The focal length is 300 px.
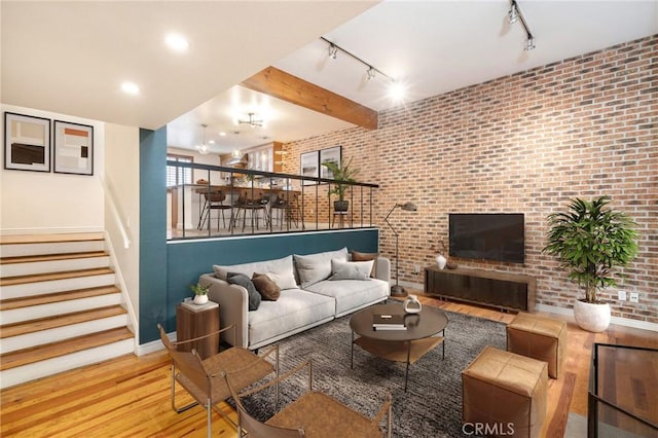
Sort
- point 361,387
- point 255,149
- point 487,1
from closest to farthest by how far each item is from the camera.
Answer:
1. point 361,387
2. point 487,1
3. point 255,149

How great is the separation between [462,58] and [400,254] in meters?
3.53

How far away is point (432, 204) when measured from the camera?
217 inches

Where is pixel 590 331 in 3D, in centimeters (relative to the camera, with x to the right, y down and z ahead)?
(324, 140, 368)

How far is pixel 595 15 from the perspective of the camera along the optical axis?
3.29 meters

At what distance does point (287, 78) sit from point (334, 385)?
13.6 feet

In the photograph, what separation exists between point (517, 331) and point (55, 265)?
5110mm

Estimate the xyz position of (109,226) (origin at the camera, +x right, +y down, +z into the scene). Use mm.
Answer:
(-3107, 109, 4207)

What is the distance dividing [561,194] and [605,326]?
5.76ft

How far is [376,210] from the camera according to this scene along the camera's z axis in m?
6.47

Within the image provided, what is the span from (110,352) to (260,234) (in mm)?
2037

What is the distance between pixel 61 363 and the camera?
2.72 metres

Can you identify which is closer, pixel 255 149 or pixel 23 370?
pixel 23 370

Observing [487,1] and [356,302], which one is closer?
[487,1]

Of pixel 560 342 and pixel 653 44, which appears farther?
pixel 653 44

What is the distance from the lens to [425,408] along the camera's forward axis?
7.25ft

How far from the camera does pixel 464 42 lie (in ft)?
12.4

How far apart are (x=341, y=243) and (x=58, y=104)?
13.5 feet

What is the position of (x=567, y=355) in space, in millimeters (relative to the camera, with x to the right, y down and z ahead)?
(2465, 1411, 3078)

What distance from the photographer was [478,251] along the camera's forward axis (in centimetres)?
490

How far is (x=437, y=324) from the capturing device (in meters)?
2.80

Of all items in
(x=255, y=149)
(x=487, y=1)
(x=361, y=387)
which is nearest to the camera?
(x=361, y=387)

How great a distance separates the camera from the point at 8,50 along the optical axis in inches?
66.1
